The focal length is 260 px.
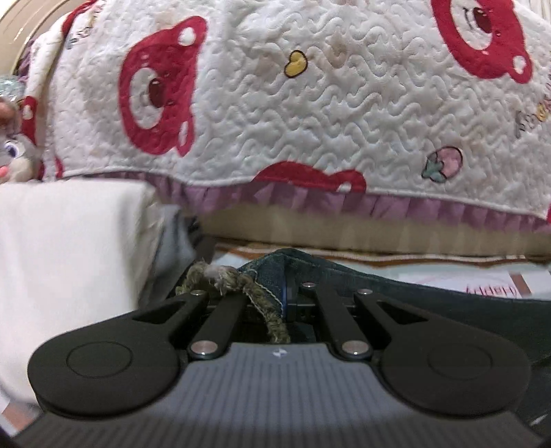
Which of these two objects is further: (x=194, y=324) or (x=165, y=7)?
(x=165, y=7)

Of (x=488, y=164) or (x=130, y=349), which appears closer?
(x=130, y=349)

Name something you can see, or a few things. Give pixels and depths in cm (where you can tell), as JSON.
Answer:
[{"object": "dark jeans", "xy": [395, 286]}, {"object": "checked mat", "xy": [488, 275], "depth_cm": 39.3}, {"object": "bear quilt", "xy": [310, 103], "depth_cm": 35.7}]

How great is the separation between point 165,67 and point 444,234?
603 mm

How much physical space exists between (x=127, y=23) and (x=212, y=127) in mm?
319

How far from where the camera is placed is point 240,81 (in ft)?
1.16

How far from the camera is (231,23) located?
0.32 metres

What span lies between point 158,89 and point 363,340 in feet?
1.52

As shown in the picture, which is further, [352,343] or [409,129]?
[409,129]

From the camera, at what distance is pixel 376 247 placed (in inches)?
18.54

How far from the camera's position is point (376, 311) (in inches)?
3.07

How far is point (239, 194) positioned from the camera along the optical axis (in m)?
0.43

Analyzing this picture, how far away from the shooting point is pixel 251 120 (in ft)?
1.25

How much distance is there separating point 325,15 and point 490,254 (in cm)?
58.6

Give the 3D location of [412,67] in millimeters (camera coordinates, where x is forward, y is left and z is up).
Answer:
(303, -201, 217)

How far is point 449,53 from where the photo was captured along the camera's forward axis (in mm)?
276

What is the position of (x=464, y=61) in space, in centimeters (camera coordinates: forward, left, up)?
(27.4, -29.6, 24.0)

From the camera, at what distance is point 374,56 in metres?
0.31
